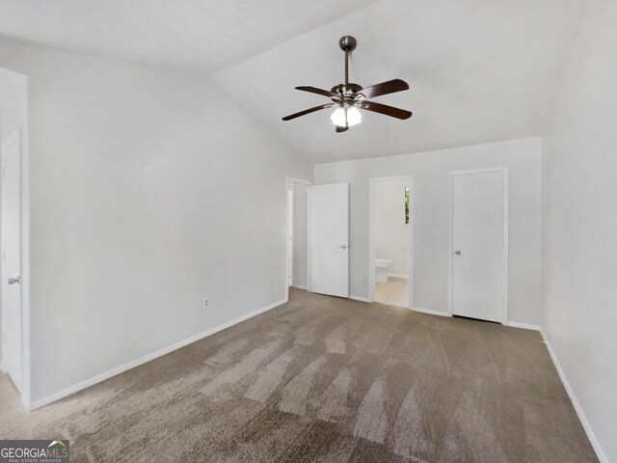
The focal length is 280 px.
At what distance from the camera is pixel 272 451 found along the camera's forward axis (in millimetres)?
1659

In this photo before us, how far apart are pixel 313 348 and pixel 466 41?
10.3 ft

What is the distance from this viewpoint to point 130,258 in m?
2.56

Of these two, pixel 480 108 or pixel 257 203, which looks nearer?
pixel 480 108

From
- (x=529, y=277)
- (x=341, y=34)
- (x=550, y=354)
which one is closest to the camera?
(x=341, y=34)

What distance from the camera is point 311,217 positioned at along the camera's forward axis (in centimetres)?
516

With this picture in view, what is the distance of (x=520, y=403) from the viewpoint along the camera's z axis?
6.89 feet

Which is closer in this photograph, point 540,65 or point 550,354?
point 540,65

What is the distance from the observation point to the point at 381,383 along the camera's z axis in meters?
2.36

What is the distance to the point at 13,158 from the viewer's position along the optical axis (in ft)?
7.13

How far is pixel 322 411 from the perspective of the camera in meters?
2.00

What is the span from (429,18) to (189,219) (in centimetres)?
284

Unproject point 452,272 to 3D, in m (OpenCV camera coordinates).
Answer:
(2.05, 0.58, 3.95)

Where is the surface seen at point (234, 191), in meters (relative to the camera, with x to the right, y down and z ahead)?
(-0.96, -0.52, 3.59)

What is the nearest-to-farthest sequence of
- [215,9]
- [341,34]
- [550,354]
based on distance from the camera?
[215,9]
[341,34]
[550,354]

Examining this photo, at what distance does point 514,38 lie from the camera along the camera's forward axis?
7.13 ft

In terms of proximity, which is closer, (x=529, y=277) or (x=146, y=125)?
(x=146, y=125)

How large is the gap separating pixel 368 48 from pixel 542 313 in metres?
3.61

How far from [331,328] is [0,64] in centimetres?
373

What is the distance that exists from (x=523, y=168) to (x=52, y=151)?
16.0ft

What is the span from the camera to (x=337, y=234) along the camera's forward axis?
4871mm

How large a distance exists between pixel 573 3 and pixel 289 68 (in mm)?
2207

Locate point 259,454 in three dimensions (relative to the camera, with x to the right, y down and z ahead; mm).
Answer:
(-288, 1320, 1640)
